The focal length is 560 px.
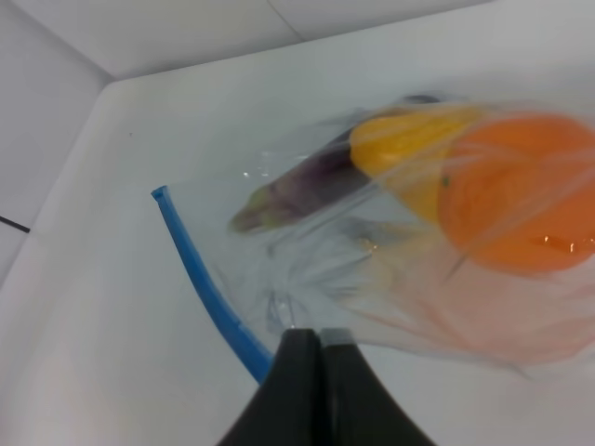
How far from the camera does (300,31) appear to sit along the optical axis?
0.51m

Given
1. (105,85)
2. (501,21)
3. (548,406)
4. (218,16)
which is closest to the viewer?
(548,406)

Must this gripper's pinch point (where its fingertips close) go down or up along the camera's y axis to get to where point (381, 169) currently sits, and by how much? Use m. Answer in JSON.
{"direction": "up", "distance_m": 0.063}

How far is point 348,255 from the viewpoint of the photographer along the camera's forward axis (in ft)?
1.19

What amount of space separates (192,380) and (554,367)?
26.1 cm

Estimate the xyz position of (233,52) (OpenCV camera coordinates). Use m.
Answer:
(-0.067, -0.175, 0.581)

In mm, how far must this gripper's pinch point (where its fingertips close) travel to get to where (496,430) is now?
206

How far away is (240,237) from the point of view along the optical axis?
460mm

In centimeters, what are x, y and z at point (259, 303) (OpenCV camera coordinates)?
(-2.9, 5.8, 41.2)

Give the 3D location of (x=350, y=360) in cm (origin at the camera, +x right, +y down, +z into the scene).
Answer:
(0.9, 2.4, 10.0)

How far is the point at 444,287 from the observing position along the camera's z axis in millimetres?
316

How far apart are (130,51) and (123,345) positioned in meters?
0.34

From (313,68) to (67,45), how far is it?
0.36 meters

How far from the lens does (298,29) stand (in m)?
0.51

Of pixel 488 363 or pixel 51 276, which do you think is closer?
pixel 488 363

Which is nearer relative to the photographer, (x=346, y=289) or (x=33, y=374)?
(x=346, y=289)

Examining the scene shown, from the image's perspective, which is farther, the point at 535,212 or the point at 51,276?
the point at 51,276

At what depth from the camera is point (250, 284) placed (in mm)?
426

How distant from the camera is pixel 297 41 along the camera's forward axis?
1.739 ft

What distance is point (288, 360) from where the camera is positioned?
100 mm

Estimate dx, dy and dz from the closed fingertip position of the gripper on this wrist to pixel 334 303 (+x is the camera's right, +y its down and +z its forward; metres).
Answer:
(0.020, 0.021, 0.239)

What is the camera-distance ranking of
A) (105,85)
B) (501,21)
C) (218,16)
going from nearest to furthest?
(501,21) → (218,16) → (105,85)

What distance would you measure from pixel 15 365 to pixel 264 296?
343mm

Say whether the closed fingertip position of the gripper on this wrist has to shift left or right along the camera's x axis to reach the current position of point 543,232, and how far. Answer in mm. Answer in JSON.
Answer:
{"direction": "right", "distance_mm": 114}

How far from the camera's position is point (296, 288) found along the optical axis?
0.39 m

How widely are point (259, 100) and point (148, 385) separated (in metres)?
0.27
